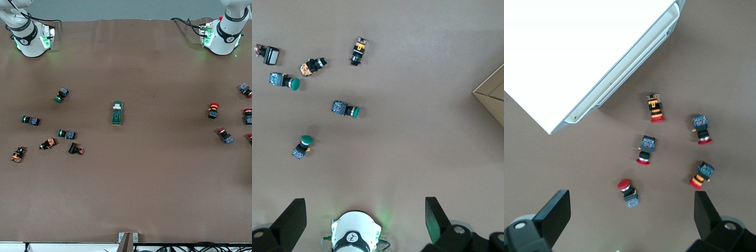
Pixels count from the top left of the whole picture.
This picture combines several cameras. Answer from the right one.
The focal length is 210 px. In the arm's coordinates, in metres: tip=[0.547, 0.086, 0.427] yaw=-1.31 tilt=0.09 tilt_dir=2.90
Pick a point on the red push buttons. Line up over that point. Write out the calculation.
Red push buttons: pixel (643, 150)
Going straight down, the gripper lands at: (648, 119)
Error right in the picture: about -0.014 m
Error up in the picture: about -0.084 m
Picture right, in the arm's axes = (cos(yaw), sin(yaw)) = (cos(-1.31), sin(-1.31)) = (0.258, -0.966)
Picture up, in the arm's axes = (-sin(yaw), cos(yaw)) = (0.966, 0.258)
Move = error right * picture right + error up * picture up = -0.014 * (0.258, -0.966) + (-0.084) * (0.966, 0.258) = (-0.085, -0.008) m
Target = tip + move = (0.547, 0.086) + (-0.085, -0.008) = (0.462, 0.078) m
Length of the move = sqrt((-0.085)^2 + (-0.008)^2) = 0.085 m
Lined up before moving (within 0.02 m)? 0.085 >= 0.02, so no
